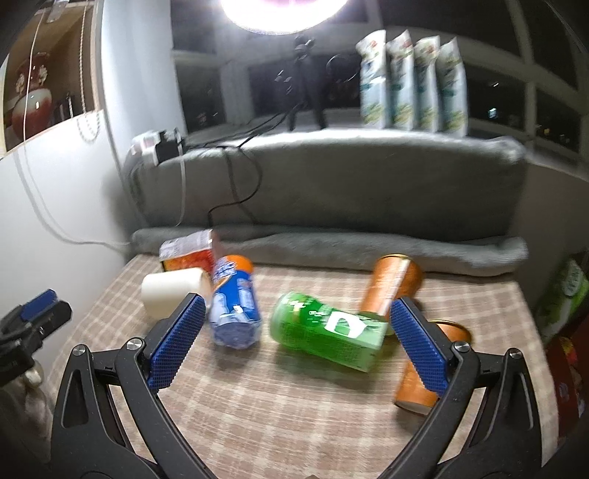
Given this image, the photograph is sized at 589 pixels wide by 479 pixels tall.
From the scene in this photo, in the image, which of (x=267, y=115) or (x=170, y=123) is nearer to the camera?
(x=170, y=123)

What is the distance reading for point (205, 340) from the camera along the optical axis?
27.0 centimetres

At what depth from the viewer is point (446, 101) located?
353mm

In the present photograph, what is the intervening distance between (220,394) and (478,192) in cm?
46.0

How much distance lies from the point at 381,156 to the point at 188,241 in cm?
32.4

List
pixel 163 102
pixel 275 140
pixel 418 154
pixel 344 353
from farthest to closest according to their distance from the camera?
1. pixel 163 102
2. pixel 275 140
3. pixel 418 154
4. pixel 344 353

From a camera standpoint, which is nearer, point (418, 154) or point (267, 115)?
point (418, 154)

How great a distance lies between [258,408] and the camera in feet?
0.611

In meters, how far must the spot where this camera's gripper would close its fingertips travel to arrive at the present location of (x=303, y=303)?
0.112

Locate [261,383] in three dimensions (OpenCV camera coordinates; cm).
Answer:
(-3.9, 17.1, 21.4)

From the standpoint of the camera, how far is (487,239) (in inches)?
11.78

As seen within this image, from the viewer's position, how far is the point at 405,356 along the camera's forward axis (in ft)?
0.703

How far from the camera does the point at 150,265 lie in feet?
1.425

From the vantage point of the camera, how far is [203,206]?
43.0 cm

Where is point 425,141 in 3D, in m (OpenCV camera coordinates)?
(0.188, -0.133, 0.272)

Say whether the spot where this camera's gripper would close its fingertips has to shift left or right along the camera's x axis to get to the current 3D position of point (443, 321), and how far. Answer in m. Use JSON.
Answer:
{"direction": "right", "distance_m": 0.141}

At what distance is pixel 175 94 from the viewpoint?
0.597 m

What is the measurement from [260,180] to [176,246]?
178 mm

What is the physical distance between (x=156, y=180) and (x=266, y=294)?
0.352m

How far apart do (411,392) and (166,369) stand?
188 millimetres

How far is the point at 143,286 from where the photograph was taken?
26.9 cm

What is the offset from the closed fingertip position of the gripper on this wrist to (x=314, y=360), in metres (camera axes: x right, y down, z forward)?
(0.020, 0.112, 0.106)

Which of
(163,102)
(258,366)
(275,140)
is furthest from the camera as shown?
(163,102)

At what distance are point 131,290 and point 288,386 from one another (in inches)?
14.49

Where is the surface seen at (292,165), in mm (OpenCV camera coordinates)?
(-5, -103, 341)

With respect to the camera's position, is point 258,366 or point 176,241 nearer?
point 258,366

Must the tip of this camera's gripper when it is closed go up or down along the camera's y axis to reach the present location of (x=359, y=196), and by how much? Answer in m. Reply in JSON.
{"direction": "up", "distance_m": 0.092}
